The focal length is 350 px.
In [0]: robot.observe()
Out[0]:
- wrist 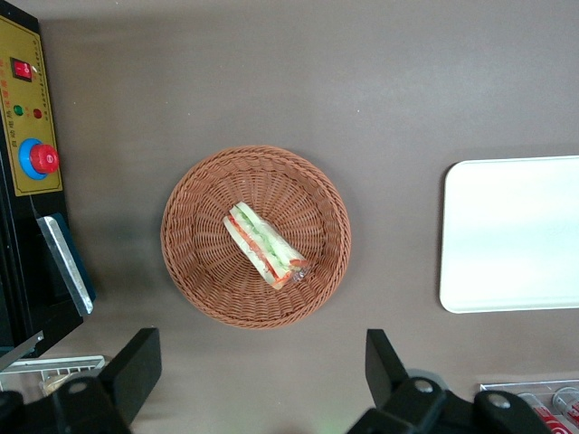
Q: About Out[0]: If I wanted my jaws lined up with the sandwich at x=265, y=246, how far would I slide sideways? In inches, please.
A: 0.9 in left.
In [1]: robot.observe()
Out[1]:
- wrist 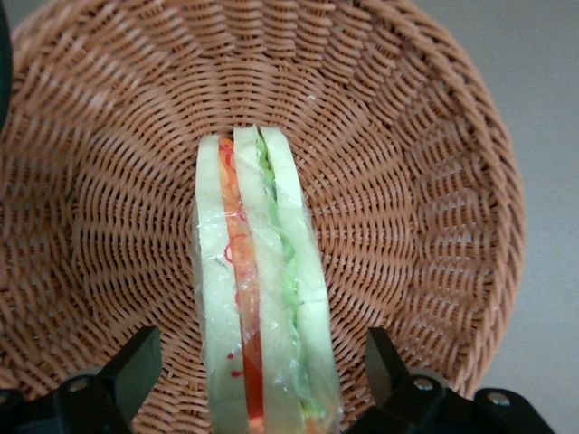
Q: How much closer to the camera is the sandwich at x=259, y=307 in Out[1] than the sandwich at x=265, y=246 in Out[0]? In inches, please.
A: 14.6 in.
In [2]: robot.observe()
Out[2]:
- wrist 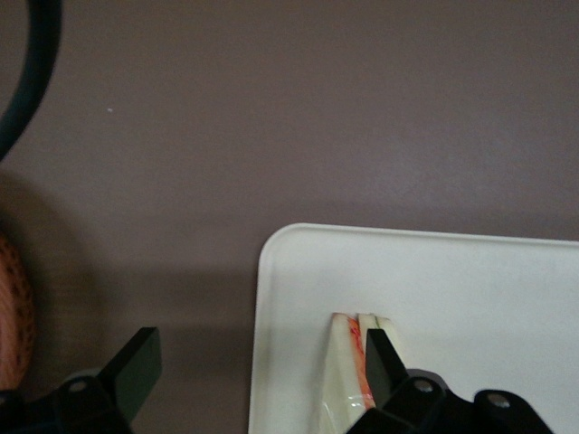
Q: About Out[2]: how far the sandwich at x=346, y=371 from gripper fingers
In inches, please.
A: 3.6 in.
